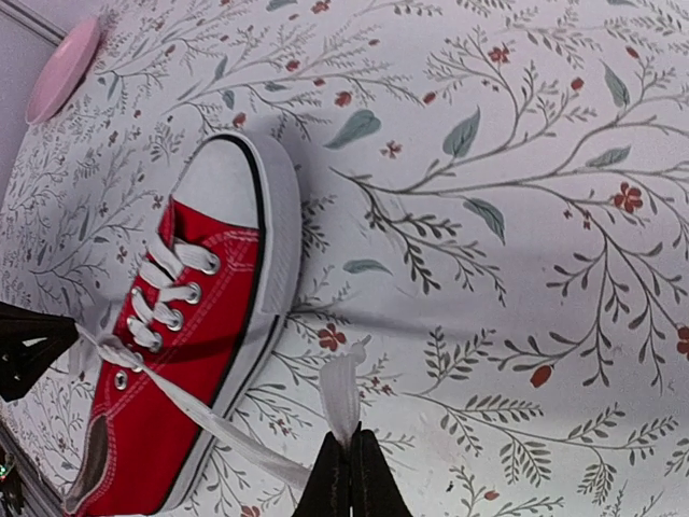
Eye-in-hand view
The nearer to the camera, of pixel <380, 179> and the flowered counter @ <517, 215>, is the flowered counter @ <517, 215>.
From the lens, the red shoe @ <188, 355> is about 157 mm away.
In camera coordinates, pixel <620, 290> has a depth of 133 mm.
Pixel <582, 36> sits 158 mm from the camera.
